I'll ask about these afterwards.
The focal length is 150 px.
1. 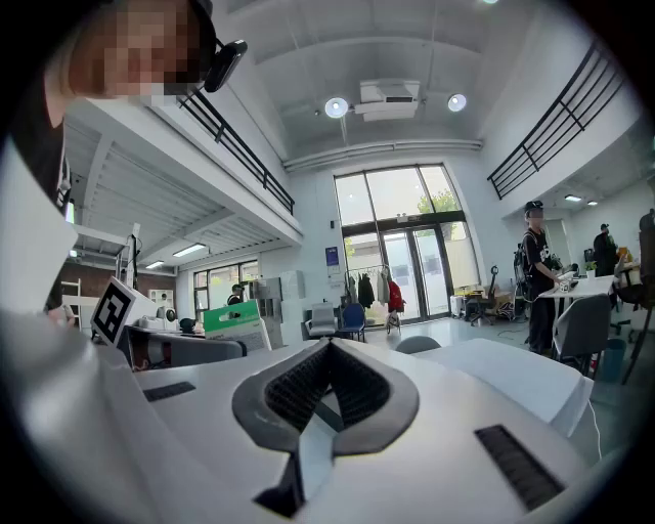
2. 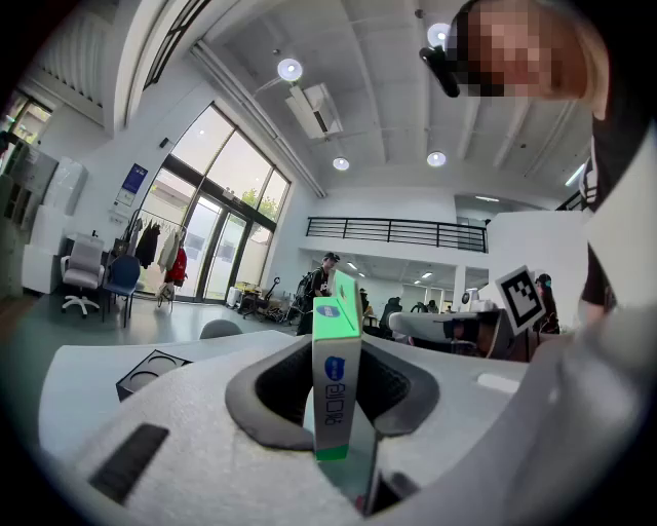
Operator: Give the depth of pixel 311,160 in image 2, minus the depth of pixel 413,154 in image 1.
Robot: 1.68 m
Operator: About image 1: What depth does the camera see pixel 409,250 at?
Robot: approximately 3.73 m
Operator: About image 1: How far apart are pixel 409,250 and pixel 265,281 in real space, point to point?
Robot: approximately 3.72 m
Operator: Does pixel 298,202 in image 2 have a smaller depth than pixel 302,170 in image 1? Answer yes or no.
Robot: no
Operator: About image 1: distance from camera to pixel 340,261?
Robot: approximately 3.66 m
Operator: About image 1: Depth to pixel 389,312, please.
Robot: approximately 3.19 m
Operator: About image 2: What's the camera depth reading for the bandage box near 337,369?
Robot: approximately 0.10 m
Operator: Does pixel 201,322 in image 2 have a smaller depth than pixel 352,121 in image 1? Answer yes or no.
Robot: yes
